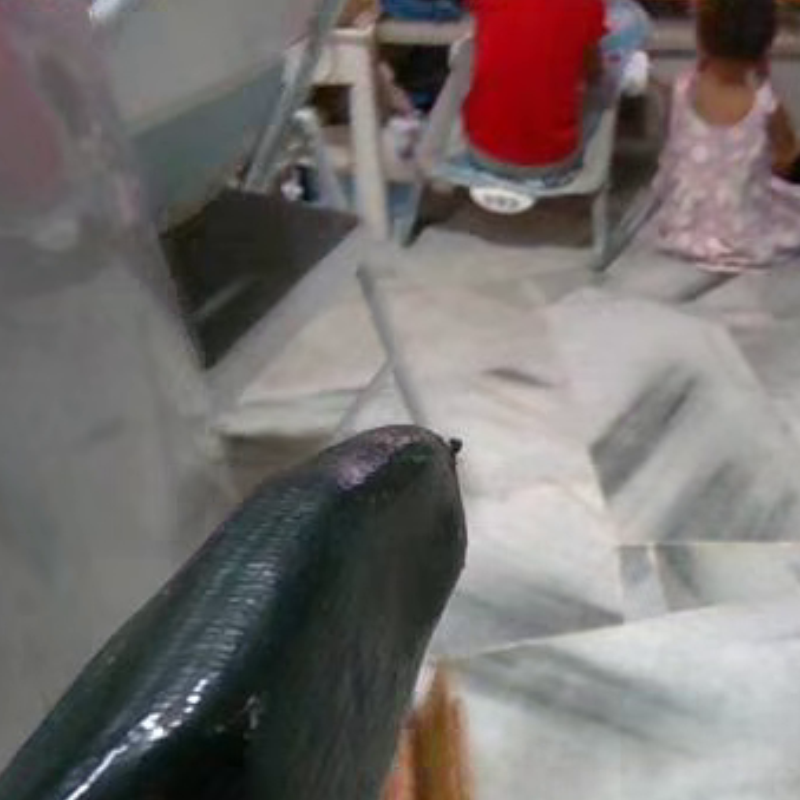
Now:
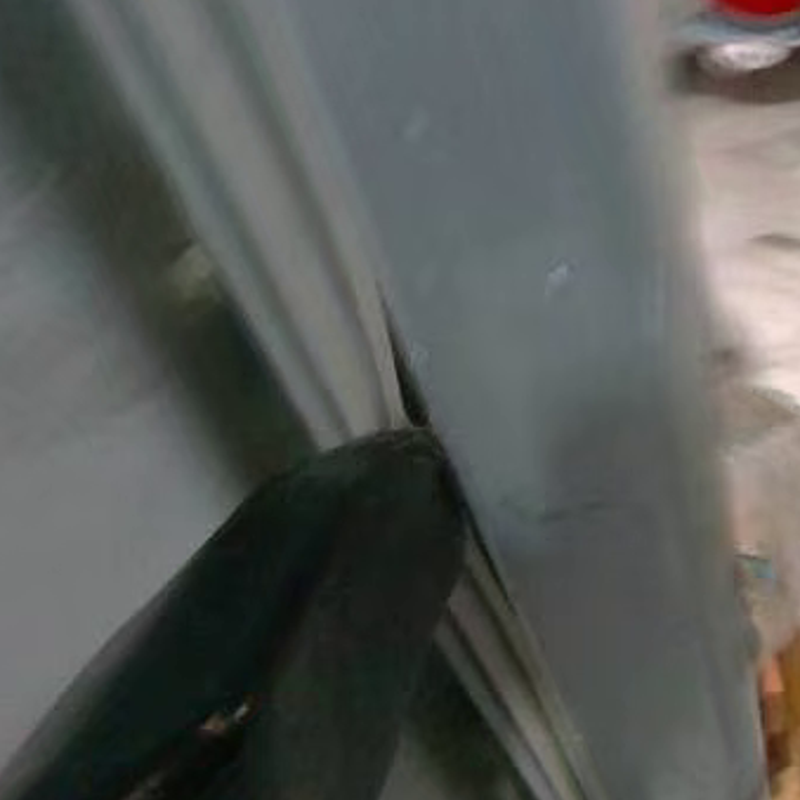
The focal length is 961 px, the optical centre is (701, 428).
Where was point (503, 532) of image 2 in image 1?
out of view
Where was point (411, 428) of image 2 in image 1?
moved
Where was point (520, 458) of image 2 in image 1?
out of view
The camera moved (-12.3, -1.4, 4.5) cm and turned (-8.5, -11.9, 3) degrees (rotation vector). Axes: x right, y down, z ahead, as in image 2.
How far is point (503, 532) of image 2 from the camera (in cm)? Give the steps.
In image 1: out of view, so can't triangulate
Depth ≈ 10.3 cm
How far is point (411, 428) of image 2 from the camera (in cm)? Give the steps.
In image 1: it moved, so can't triangulate
Depth ≈ 9.8 cm
